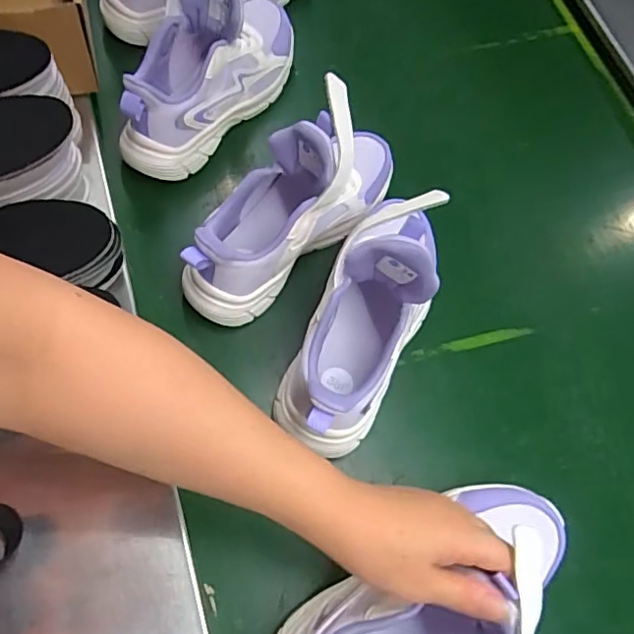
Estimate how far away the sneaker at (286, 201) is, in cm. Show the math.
Edge pixels: (363, 132), (198, 315)
True size parallel to the image plane ≈ 20.5 cm
Size in pixels = √((363 − 198)² + (315 − 132)²) = 246 px
Focal length ≈ 580 px
Distance from the camera = focal length × true size / size in pixels = 580 × 20.5 / 246 = 48.3 cm
